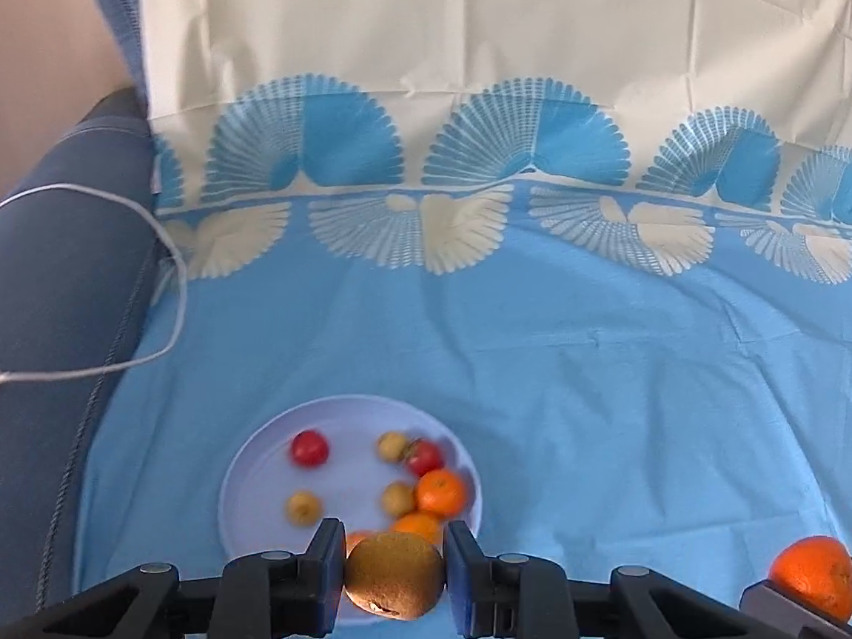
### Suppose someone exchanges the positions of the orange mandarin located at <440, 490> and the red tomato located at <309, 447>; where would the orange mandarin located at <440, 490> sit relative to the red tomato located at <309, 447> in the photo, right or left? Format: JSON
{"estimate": "left"}

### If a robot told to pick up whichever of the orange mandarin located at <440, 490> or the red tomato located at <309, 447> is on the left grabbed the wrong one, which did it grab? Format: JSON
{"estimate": "the orange mandarin"}

